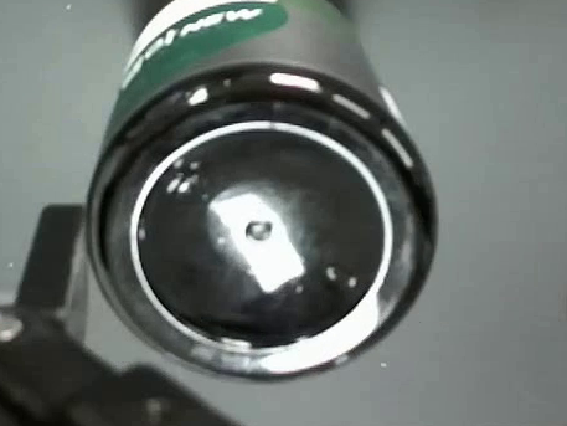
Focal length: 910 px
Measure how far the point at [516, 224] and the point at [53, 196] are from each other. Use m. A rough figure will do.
0.15 m

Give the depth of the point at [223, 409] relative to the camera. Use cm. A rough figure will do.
32 cm

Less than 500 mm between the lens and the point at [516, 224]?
yes

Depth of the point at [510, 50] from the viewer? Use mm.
277 mm

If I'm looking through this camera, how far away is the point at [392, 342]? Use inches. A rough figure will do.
12 in

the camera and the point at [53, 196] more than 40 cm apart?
no

